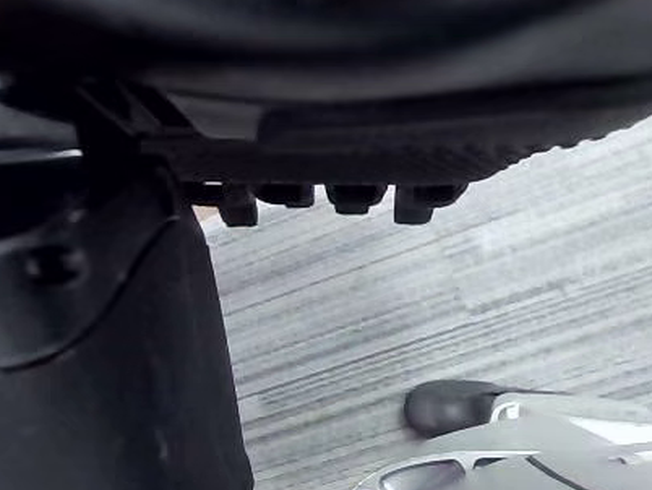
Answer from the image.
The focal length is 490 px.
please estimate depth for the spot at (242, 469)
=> It's 3.2in away.
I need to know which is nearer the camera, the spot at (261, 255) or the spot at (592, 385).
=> It's the spot at (592, 385).
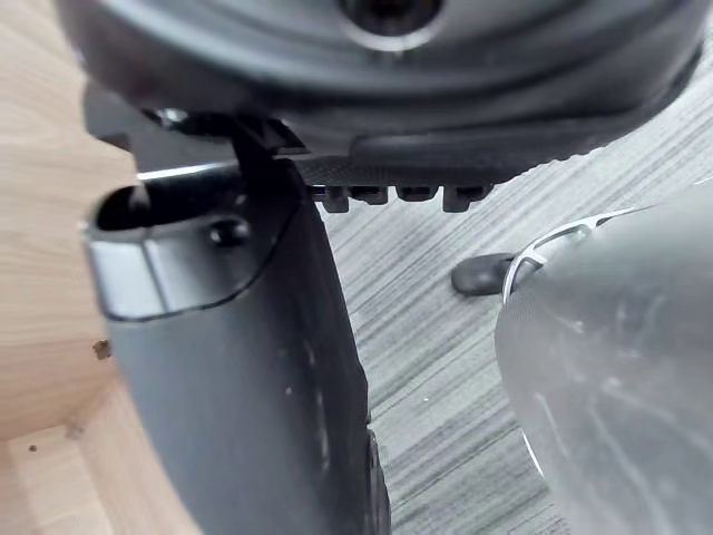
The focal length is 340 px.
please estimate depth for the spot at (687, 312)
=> It's 4.6in away.
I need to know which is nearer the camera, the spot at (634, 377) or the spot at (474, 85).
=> It's the spot at (474, 85).
